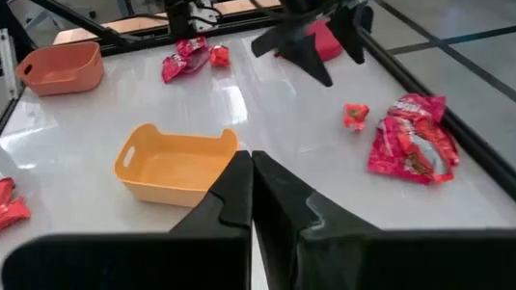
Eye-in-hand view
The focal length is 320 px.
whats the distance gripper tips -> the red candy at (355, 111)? 0.415 meters
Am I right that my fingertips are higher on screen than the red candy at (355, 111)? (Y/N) N
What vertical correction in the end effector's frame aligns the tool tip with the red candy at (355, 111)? Down 0.104 meters
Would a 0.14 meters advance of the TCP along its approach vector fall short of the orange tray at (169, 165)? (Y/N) Y
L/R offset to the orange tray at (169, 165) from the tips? Left 0.089 meters
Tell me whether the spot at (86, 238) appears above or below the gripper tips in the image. Below
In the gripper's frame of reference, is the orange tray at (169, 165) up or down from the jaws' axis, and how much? Down 0.171 meters
